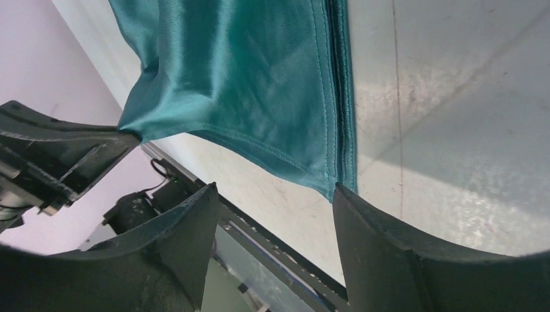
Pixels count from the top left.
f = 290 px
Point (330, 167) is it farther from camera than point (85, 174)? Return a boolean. False
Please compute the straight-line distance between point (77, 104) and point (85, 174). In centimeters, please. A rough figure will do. Approximately 50 cm
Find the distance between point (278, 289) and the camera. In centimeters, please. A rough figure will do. Approximately 54 cm
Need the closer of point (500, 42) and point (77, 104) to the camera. Point (500, 42)
